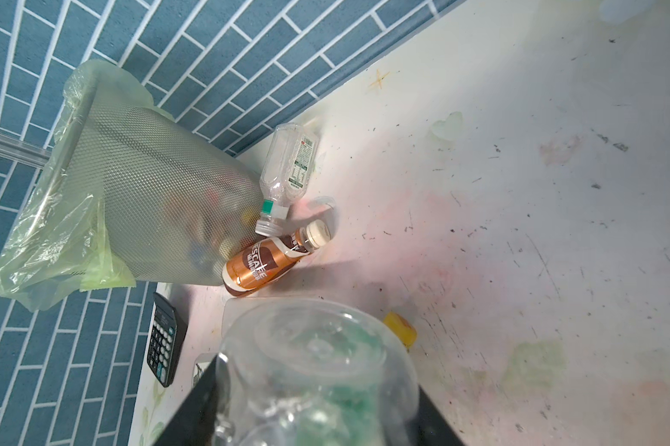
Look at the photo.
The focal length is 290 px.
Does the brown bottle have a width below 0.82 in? No.
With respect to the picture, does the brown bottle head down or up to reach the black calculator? down
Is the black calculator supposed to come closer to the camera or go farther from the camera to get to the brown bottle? closer
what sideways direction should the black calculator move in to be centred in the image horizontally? right
